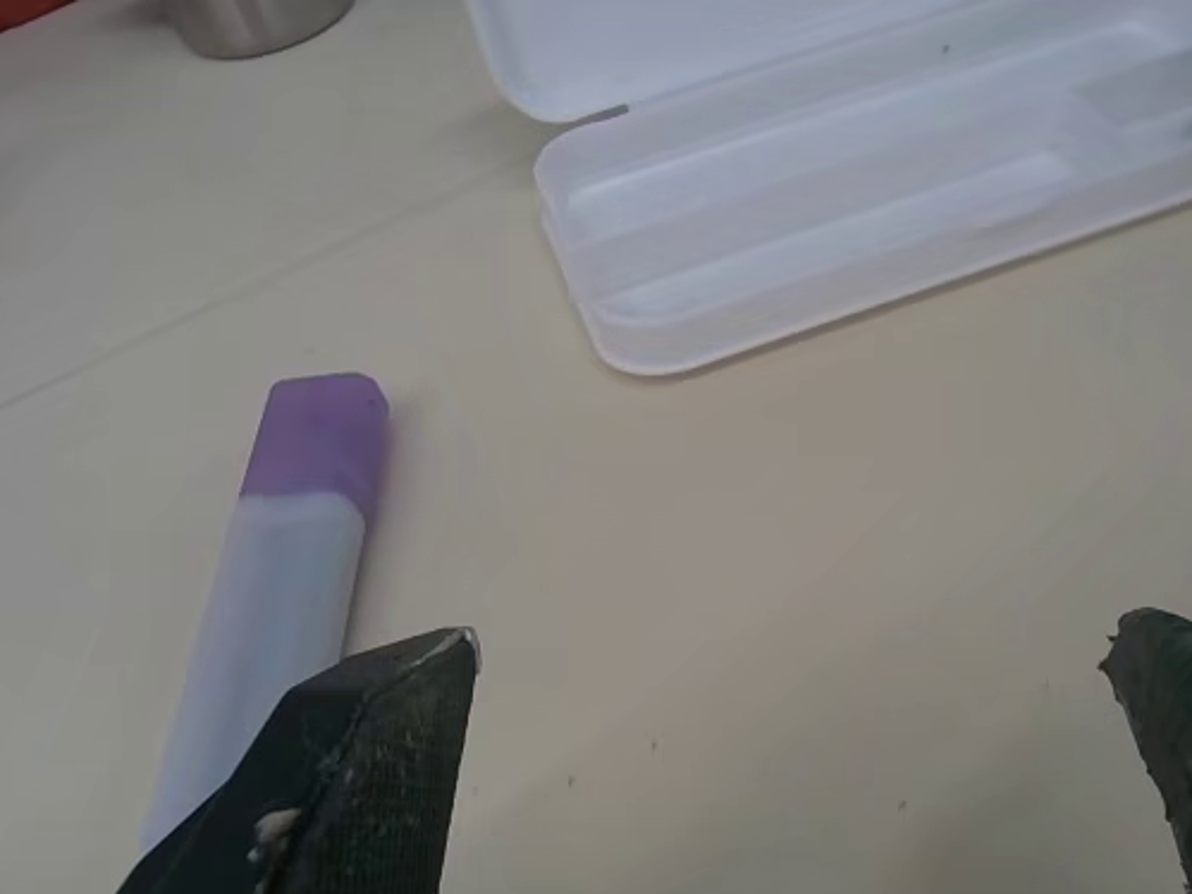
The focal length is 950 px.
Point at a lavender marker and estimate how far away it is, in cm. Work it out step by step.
Position in the image: (278, 610)
Edge pixels: (210, 600), (343, 638)
Apparent size = sqrt((343 - 210)^2 + (638 - 600)^2) = 138 px
True size ≈ 2.9 cm
Depth = focal length * true size / apparent size = 950 * 2.9 / 138 = 20.0 cm
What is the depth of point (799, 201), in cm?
26.0
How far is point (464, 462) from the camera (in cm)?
22.3
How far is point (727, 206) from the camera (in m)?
0.263
